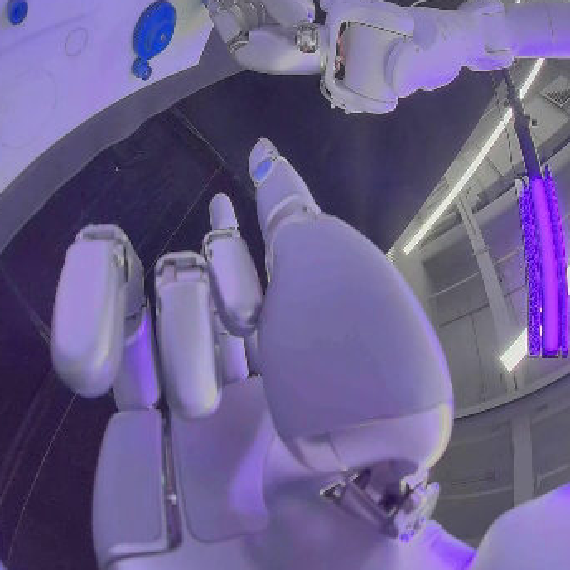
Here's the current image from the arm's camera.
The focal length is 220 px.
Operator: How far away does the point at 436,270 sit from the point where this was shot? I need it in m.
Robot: That's 2.647 meters.
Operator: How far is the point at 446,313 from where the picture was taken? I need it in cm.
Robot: Somewhere near 251.9 centimeters.
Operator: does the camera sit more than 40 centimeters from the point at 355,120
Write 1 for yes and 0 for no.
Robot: 1
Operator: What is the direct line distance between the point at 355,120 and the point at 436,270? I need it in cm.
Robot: Somewhere around 248.6 centimeters.
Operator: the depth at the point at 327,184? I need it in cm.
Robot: Around 111.0 centimeters.
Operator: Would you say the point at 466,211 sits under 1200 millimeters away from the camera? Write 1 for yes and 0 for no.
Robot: 0
